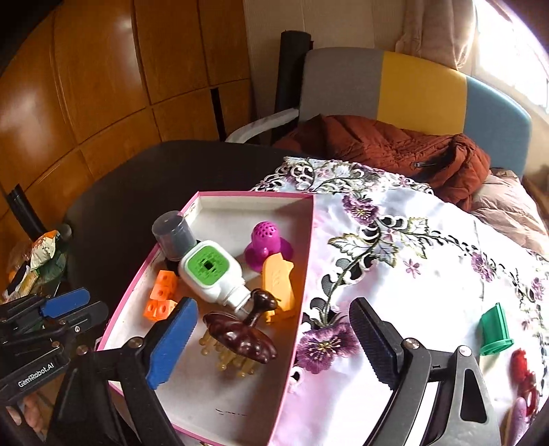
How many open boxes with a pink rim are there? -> There is one open box with a pink rim.
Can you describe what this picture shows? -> A black gripper reaches over a pink-rimmed box of colorful small objects on a flowered cloth, with a padded headrest in grey, yellow and blue and a rust-brown jacket behind it.
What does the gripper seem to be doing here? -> It seems to be picking up or placing small objects in an open box.
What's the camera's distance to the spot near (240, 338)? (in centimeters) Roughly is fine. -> 13
